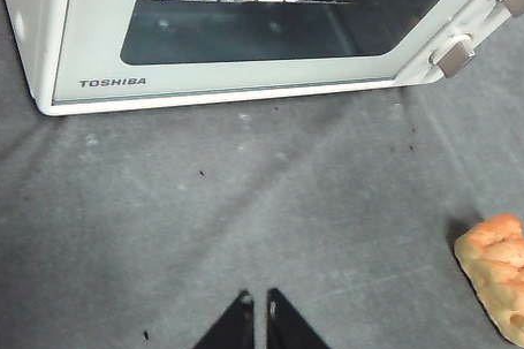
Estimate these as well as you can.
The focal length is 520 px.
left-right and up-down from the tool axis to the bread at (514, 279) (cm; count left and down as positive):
(-20, 14)
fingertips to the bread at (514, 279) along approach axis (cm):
24
